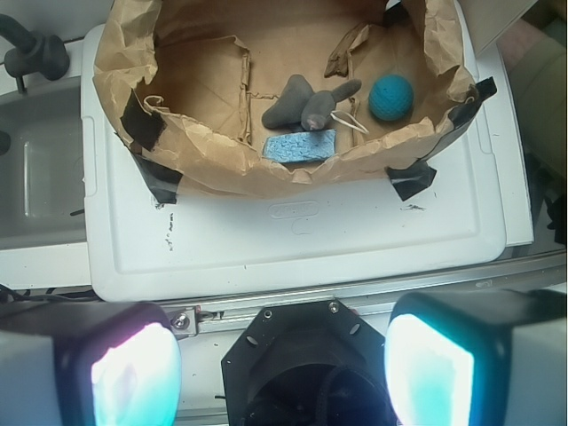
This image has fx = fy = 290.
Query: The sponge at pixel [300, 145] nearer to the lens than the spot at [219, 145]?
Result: no
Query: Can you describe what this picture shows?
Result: A gripper with two brightly lit fingers faces an open brown paper bag, held with black tape on a white surface, that has a few small items inside.
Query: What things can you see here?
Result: A brown paper bag with a few small items in it, a white plastic lid or board, part of a gray sink with a faucet, and the gripper's glowing fingers.
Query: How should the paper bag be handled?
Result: Gently, so the paper doesn't tear.
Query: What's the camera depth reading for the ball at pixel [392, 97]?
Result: 10.2 inches
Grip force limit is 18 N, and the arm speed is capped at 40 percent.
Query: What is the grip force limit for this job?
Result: 18 N
